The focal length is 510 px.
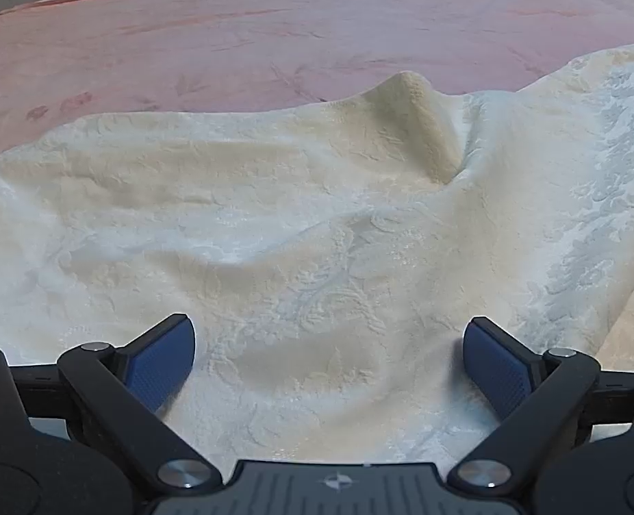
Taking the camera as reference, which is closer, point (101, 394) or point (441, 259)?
point (101, 394)

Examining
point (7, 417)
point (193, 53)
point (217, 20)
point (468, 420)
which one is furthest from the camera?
point (217, 20)

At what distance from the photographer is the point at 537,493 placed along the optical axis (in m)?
0.059

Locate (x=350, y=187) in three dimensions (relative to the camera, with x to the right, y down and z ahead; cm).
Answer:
(1.5, -3.1, 22.8)

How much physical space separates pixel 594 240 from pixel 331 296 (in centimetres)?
10.5

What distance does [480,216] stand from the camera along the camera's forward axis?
19.9 centimetres

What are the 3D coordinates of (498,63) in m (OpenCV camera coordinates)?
(0.142, -0.149, 0.363)

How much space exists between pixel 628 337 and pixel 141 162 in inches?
9.04

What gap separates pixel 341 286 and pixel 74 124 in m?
0.180

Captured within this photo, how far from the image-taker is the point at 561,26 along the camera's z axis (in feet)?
1.517

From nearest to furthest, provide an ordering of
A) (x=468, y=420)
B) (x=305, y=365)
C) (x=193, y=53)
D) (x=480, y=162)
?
(x=468, y=420) → (x=305, y=365) → (x=480, y=162) → (x=193, y=53)

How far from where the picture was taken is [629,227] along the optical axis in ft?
0.585

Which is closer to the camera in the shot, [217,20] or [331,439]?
[331,439]

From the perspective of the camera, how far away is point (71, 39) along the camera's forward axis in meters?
0.438

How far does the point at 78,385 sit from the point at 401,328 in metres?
0.102

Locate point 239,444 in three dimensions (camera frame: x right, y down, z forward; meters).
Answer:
(-0.021, 0.050, 0.131)

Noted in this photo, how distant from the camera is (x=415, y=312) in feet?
0.540

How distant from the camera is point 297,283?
177 mm

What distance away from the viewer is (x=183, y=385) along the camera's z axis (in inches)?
5.77

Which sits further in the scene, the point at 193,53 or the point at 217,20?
the point at 217,20

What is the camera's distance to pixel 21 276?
191mm

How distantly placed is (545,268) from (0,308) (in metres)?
0.211

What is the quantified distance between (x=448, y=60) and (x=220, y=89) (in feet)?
0.575
